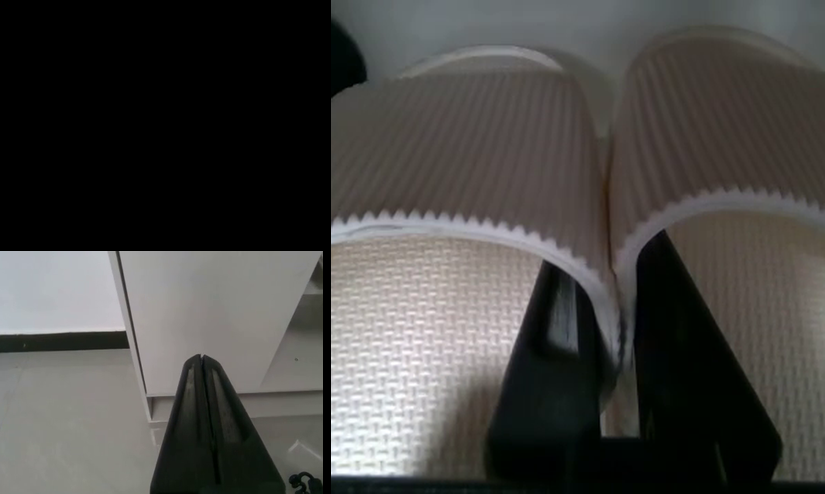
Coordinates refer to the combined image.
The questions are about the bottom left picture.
Report the depth value at the spot at (58, 462). Spell it out.
Answer: sixty-six centimetres
120 centimetres: is the spot at (55, 353) farther than that from the camera?
Answer: nope
How far from the camera would you say the spot at (12, 433) is? Spell it out.
Answer: seventy-one centimetres
How far off is the spot at (7, 377) from whoever took this picture? Spell it out.
Answer: eighty-two centimetres
